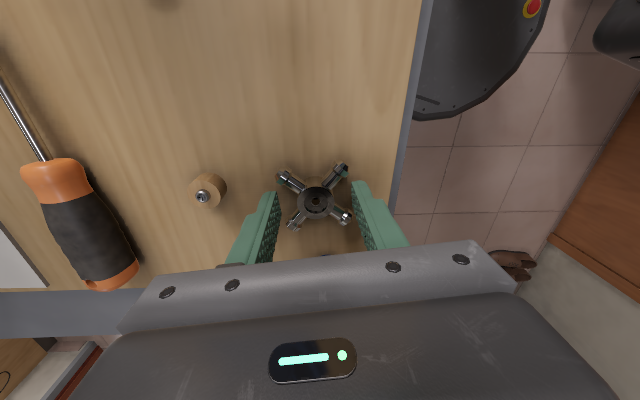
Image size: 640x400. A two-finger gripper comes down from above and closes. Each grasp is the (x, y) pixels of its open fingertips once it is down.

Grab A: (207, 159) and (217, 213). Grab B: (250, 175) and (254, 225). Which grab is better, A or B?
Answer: A

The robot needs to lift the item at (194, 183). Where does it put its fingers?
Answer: [[181, 167], [235, 207]]

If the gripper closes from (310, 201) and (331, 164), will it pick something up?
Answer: No

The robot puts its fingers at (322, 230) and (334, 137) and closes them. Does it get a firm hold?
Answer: Yes

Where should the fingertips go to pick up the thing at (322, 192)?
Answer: [[270, 194], [354, 191]]

